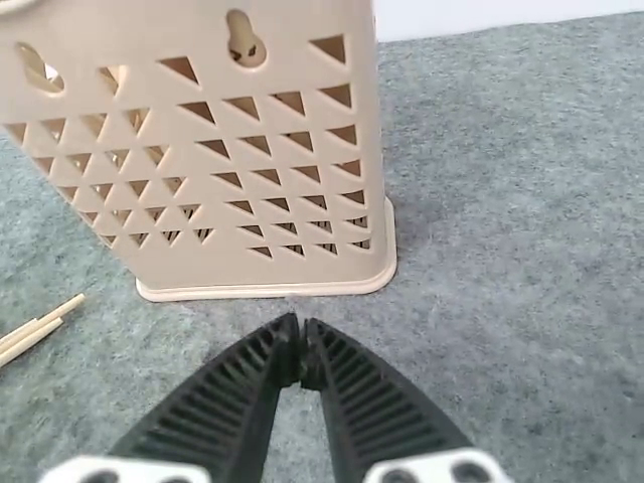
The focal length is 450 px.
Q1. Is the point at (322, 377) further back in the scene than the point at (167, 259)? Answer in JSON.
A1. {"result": false}

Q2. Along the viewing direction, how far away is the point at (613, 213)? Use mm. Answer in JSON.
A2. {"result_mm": 235}

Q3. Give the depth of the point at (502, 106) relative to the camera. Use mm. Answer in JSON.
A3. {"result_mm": 307}

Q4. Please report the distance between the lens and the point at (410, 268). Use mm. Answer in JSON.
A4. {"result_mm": 232}

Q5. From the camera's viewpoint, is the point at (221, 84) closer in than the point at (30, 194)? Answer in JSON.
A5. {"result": true}

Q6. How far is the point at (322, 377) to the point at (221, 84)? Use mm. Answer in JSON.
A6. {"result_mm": 97}

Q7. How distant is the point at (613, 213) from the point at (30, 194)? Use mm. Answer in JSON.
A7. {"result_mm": 370}

